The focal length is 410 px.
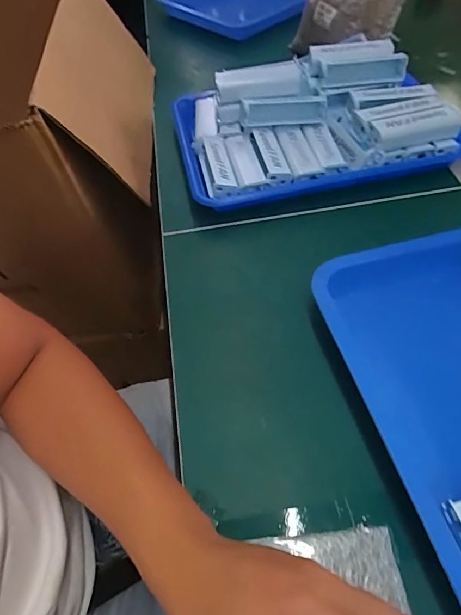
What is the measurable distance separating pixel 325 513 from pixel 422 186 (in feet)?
1.249

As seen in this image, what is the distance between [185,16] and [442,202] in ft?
2.159

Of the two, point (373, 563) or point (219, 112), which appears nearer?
point (373, 563)

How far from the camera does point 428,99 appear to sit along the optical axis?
0.498m

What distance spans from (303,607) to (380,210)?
413mm

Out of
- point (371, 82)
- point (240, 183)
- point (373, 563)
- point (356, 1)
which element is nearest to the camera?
point (373, 563)

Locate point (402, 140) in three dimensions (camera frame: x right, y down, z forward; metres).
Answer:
(0.195, -0.189, 0.482)

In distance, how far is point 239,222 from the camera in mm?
476

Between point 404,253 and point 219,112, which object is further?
point 219,112

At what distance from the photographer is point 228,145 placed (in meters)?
0.535

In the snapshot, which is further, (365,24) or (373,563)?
(365,24)

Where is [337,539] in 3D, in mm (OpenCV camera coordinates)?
(72, 158, 276)

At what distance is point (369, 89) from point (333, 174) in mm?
142

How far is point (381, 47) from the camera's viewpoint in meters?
0.554

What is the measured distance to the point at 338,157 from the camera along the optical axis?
19.34 inches

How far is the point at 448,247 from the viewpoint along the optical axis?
385 mm

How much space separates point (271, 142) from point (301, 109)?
0.193ft

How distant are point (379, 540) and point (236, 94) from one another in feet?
1.616

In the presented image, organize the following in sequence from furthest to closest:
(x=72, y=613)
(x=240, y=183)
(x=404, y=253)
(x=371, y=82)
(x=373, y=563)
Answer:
(x=371, y=82) > (x=240, y=183) > (x=404, y=253) > (x=72, y=613) > (x=373, y=563)

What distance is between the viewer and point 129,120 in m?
0.563

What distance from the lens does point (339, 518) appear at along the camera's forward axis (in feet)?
0.928

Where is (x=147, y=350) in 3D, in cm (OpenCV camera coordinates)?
(-15.6, 8.0, 76.8)

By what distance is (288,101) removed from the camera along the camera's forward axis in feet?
1.714
